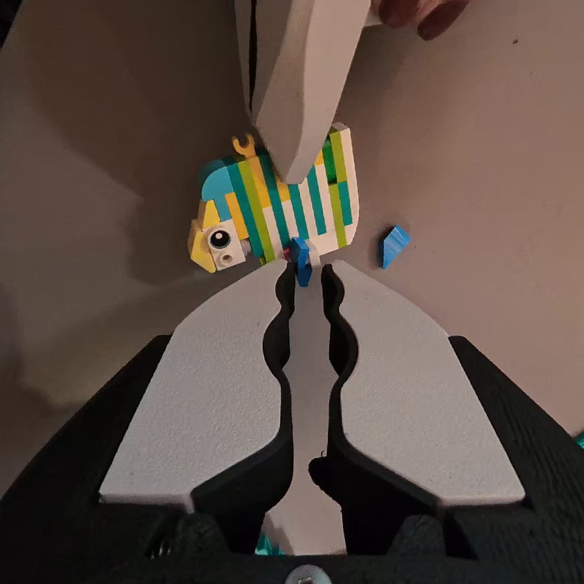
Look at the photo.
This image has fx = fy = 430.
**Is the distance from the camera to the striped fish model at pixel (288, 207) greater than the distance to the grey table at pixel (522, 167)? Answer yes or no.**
no

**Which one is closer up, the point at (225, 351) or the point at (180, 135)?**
the point at (225, 351)

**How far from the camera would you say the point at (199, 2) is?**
152 mm

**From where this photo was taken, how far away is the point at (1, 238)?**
168 mm

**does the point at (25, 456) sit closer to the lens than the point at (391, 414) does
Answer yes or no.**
no

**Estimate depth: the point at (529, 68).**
153 mm

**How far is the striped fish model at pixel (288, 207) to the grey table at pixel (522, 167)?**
93 mm

